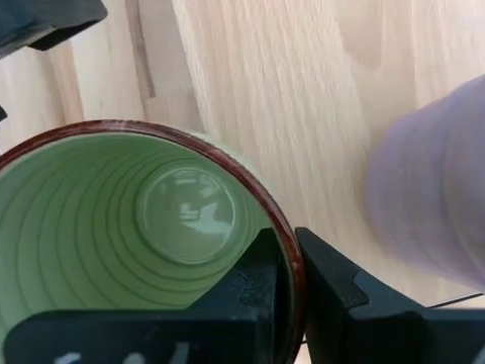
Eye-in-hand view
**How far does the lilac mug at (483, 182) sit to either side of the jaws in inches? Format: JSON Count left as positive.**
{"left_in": -2.1}

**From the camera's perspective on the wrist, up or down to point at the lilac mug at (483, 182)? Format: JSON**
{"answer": "up"}

